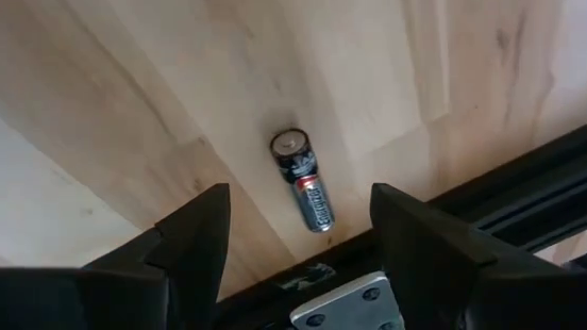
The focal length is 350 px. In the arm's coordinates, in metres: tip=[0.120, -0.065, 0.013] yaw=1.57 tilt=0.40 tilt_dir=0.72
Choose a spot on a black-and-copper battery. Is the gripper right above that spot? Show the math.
Black-and-copper battery: pixel (289, 145)
Spot straight below the gripper: (288, 171)
Gap right in the image ≈ 0.001 m
Gap up in the image ≈ 0.009 m
Image right, in the arm's axes = (cos(yaw), sin(yaw)) = (cos(1.57), sin(1.57)) = (0.001, 1.000)
Image up, in the arm's axes = (-sin(yaw), cos(yaw)) = (-1.000, 0.001)
Move = gap right × image right + gap up × image up = 0.001 × (0.001, 1.000) + 0.009 × (-1.000, 0.001) = (-0.009, 0.001) m
New position = tip + move = (0.120, -0.065) + (-0.009, 0.001) = (0.111, -0.064) m
Length of the move = √((-0.009)² + 0.001²) = 0.009 m
Lined up (within 0.02 m)? 0.009 < 0.02, so yes
